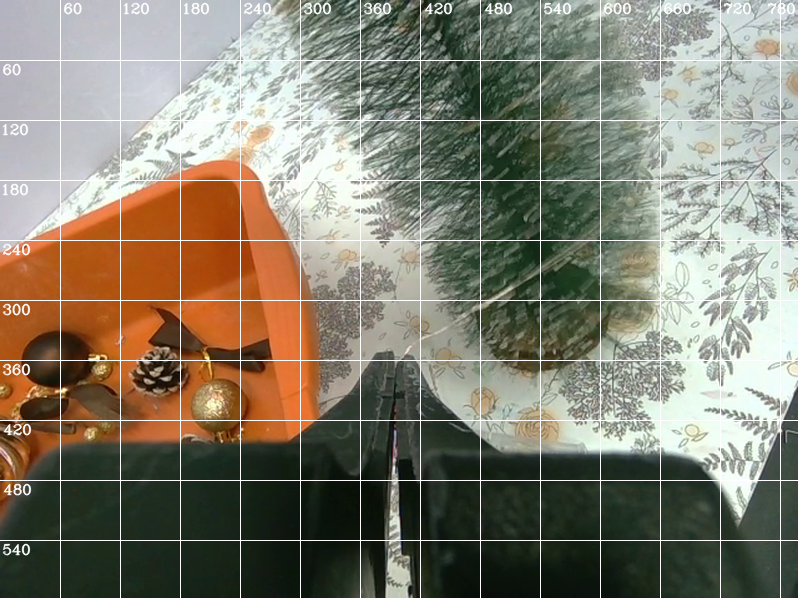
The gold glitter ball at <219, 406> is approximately 0.037 m in width.
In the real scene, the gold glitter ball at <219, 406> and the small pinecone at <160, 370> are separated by 0.062 m, point to point.
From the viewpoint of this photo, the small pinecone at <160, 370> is 0.359 m away.
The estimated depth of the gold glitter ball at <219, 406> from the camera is 0.336 m.
